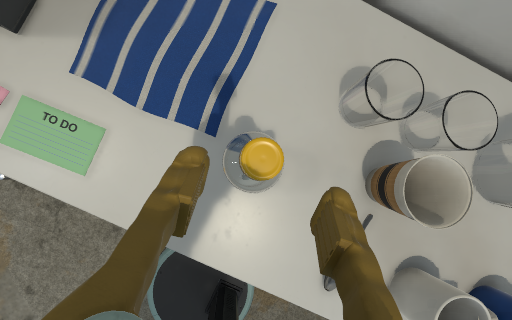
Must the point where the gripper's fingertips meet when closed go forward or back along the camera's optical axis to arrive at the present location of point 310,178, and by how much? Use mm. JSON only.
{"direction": "forward", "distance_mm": 260}

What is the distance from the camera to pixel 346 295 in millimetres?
92

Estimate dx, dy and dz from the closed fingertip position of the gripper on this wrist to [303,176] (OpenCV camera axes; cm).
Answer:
(7.2, 0.9, 25.9)

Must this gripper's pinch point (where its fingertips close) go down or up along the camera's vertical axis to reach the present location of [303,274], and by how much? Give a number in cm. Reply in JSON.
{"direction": "down", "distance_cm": 16.4}

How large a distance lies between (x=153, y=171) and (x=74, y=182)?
4.47 inches

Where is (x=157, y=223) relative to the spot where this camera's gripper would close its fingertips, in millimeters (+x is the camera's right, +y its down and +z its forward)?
(-36, 4, -53)

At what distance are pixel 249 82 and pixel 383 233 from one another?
328mm

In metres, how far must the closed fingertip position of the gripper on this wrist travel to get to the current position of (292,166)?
0.264

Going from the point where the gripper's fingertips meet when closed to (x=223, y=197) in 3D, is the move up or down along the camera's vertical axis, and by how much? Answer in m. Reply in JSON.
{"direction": "down", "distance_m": 0.041}

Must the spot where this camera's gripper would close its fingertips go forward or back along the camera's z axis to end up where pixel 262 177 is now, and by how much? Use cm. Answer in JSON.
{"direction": "forward", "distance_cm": 3.5}

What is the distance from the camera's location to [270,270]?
1.259 feet

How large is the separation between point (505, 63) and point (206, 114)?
1.683ft

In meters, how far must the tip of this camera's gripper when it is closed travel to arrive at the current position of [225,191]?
0.254

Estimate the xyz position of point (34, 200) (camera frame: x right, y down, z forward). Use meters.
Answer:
(-1.005, 0.184, 1.115)

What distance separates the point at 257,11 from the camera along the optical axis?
39.5cm

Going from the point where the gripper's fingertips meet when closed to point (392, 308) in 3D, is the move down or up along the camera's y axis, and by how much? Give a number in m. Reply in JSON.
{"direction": "down", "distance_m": 0.030}

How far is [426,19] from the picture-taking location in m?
0.408

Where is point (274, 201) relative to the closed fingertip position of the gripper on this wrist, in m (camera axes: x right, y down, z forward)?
(0.026, 0.048, 0.253)

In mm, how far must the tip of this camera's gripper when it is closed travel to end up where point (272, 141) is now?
48

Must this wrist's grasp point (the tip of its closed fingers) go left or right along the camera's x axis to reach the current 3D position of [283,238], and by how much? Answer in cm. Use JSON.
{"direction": "right", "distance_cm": 4.0}
